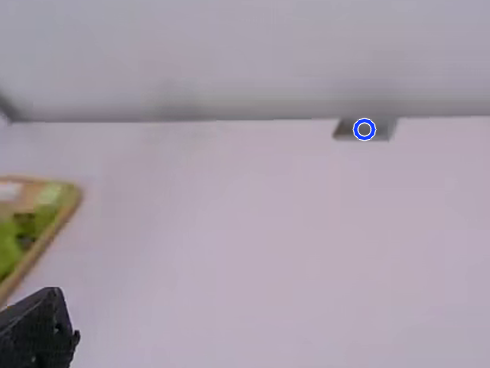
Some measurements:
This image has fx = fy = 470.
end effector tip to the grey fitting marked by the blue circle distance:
0.400 metres.
